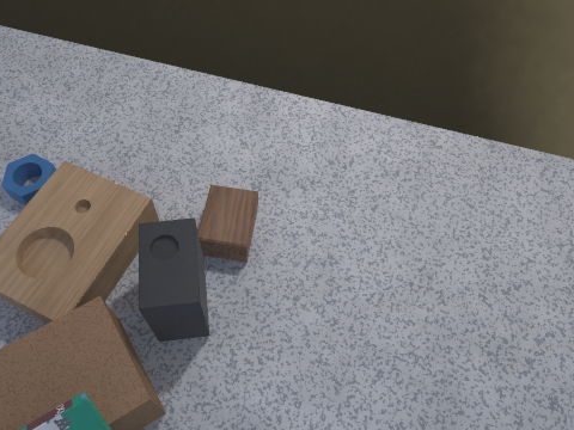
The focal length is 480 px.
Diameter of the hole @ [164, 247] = 19 millimetres
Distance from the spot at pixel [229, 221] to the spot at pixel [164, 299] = 97 millimetres
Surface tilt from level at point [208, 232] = 1 deg
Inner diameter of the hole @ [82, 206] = 12 millimetres
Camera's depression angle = 60 deg
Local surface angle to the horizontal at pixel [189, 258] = 0 deg
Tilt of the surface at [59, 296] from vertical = 90 deg
